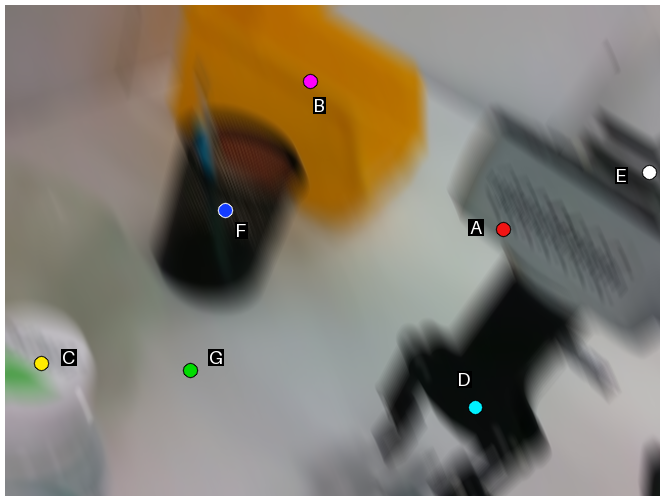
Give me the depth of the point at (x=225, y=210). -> The depth of the point at (x=225, y=210) is 0.399 m.
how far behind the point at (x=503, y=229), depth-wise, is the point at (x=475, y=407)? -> The range offset of the point at (x=475, y=407) beyond the point at (x=503, y=229) is 0.083 m.
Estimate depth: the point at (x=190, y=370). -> Measured from the camera, the point at (x=190, y=370) is 0.396 m away.
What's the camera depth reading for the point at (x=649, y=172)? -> The estimated depth of the point at (x=649, y=172) from the camera is 0.242 m.
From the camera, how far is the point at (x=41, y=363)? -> The depth of the point at (x=41, y=363) is 0.189 m.
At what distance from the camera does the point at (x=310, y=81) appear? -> The depth of the point at (x=310, y=81) is 0.494 m.
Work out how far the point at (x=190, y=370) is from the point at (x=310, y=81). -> The 3D distance between the point at (x=190, y=370) and the point at (x=310, y=81) comes to 0.244 m.
